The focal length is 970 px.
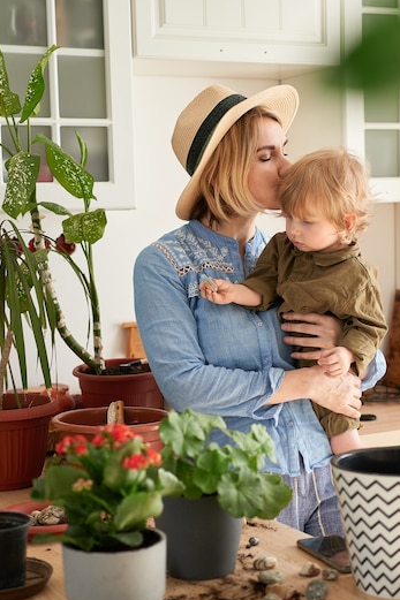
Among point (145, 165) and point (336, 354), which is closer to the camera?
point (336, 354)

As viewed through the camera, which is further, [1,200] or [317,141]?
[317,141]

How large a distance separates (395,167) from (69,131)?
3.61ft

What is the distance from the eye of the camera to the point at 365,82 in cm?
32

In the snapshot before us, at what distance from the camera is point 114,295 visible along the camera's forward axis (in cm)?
325

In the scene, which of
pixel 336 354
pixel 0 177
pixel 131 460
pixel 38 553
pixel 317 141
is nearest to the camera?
pixel 131 460

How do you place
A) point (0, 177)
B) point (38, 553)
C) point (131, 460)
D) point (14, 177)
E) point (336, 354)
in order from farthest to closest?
point (0, 177), point (14, 177), point (336, 354), point (38, 553), point (131, 460)

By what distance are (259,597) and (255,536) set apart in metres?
0.27

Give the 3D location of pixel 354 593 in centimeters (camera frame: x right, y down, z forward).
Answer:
(19, 36, 119)

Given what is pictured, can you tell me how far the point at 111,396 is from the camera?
2176 millimetres

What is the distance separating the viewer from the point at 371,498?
113 cm

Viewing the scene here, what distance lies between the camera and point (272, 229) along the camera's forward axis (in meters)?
3.54

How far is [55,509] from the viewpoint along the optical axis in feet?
5.25

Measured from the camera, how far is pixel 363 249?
12.3ft

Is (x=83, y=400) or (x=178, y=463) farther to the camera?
(x=83, y=400)

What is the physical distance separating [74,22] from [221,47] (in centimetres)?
44

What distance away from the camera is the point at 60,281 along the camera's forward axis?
10.4 feet

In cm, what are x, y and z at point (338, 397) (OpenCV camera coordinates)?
(26, 19, 185)

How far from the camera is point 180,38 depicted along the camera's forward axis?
2834 millimetres

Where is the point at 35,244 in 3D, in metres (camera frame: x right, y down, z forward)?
(-0.39, -0.13, 2.29)

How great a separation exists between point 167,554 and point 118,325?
6.69 ft

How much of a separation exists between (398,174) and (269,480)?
2171 millimetres

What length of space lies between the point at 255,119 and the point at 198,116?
0.12m
